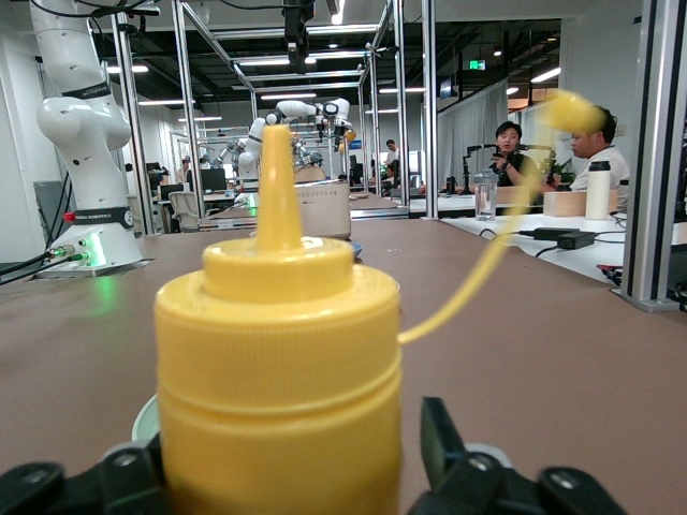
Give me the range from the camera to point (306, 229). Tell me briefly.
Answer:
Roughly 121.1 centimeters from the viewpoint.
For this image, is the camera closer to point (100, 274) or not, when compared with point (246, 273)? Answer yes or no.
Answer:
no
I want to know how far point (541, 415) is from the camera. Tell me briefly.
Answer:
Roughly 32.3 centimeters from the viewpoint.
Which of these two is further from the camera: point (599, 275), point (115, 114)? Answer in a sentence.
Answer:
That would be point (115, 114).
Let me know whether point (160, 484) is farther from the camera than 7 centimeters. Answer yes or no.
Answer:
yes
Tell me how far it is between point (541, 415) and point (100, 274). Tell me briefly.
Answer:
About 96.9 centimeters.
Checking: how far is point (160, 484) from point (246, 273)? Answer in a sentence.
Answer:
The distance is about 6.8 centimeters.
